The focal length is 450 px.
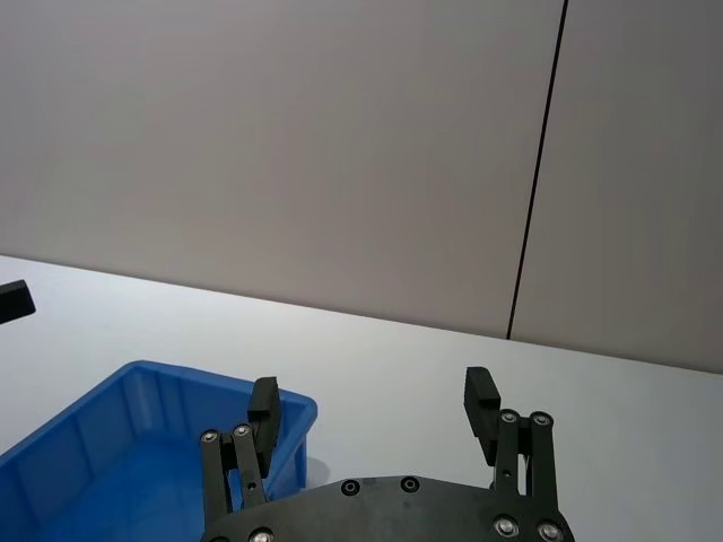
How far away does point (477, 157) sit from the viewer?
0.506 m

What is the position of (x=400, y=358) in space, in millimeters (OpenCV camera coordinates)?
(48, 103, 524)

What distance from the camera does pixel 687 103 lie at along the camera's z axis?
16.80 inches

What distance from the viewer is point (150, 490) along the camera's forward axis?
0.346m

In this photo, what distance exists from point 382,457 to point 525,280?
283mm

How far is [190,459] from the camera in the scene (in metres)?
0.376

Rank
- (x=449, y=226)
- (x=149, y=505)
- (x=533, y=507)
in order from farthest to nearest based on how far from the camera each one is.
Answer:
(x=449, y=226)
(x=149, y=505)
(x=533, y=507)

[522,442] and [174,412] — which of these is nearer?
[522,442]

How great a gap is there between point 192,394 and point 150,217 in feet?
1.278

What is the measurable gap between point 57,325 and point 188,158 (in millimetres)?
278

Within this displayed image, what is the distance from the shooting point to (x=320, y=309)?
626mm

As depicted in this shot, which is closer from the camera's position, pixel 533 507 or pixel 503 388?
pixel 533 507

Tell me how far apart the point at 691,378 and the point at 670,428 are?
0.108m

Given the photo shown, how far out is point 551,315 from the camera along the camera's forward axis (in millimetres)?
548

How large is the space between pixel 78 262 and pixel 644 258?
83.2cm

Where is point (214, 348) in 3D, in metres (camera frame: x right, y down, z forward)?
(-0.176, 0.093, 0.536)

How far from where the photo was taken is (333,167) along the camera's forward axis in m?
0.560

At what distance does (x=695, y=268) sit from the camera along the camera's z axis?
1.566 feet

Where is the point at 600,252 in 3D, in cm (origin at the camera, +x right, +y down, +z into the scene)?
(27.4, -2.2, 50.3)

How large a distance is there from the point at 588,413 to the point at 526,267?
0.176 meters

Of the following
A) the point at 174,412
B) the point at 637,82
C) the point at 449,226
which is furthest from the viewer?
the point at 449,226

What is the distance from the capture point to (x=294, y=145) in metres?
0.564
